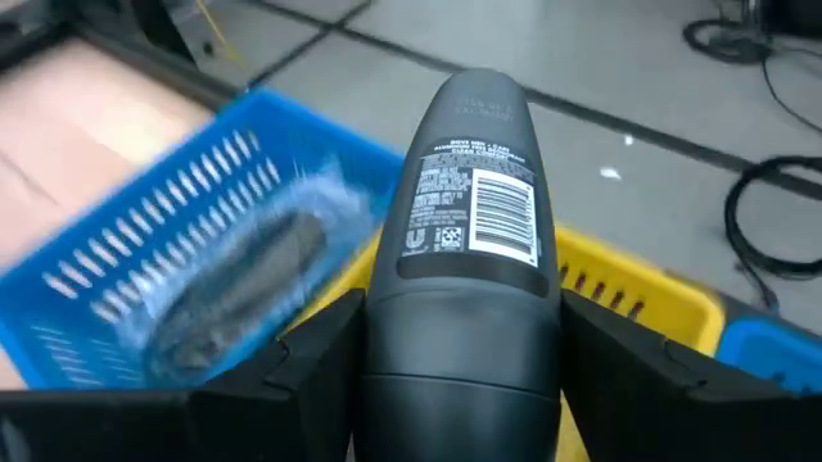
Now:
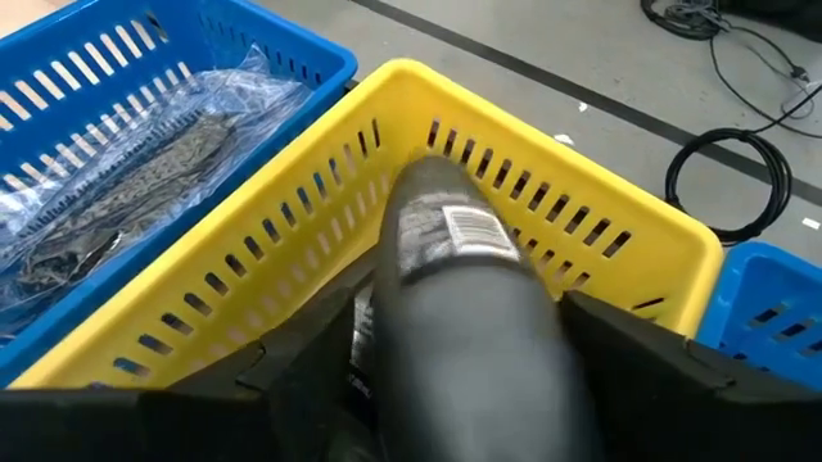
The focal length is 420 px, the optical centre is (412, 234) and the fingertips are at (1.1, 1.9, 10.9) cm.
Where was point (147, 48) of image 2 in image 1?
[244, 155]
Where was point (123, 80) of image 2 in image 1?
[228, 184]
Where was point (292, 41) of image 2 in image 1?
[358, 152]
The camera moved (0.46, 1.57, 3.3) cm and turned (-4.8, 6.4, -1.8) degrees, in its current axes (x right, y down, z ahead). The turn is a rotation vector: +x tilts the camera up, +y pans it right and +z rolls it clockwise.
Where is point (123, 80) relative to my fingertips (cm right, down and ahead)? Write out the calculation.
In image 1: (228, 184)
Lens distortion: small
With the camera's turn undone = (228, 184) rotated by (4.8, -6.4, 1.8) degrees = (168, 137)
Shift in y = 137 - 80 = 57 px
Pixels from centre = 137 - 234 = -97 px
Depth = (focal length * move down - pixels from centre * move ahead) / shift = (420 * 1.57 - (-97) * 3.3) / 57 = (659.4 - (-320.1)) / 57 = 979.5 / 57 = 17.2 cm
Right of the camera: about -12.0 cm
Down from the camera: about -6.4 cm
Offset = (right, down, depth) - fingertips = (-12.0, -6.4, 17.2) - (1.1, 1.9, 10.9) = (-13.1, -8.3, 6.3) cm
Between the fingers? no
